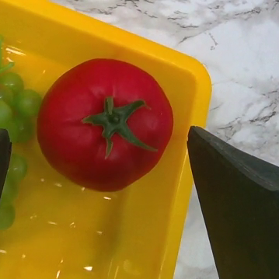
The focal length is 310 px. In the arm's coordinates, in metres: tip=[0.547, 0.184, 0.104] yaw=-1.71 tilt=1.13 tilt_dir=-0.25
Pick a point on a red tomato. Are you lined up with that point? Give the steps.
Red tomato: at (105, 123)
Where the gripper would land if it went straight down: (92, 138)
Offset right in the image ≈ 0.007 m
Offset up in the image ≈ 0.007 m
Image right, in the arm's axes = (cos(yaw), sin(yaw)) = (cos(-1.71), sin(-1.71)) = (-0.139, -0.990)
Image up, in the arm's axes = (-sin(yaw), cos(yaw)) = (0.990, -0.139)
Move = offset right × image right + offset up × image up = 0.007 × (-0.139, -0.990) + 0.007 × (0.990, -0.139) = (0.006, -0.008) m
Goal = tip + move = (0.547, 0.184) + (0.006, -0.008) = (0.553, 0.176) m
Distance to move = √(0.006² + (-0.008)²) = 0.010 m
Lined up (within 0.02 m)? 0.010 < 0.02, so yes
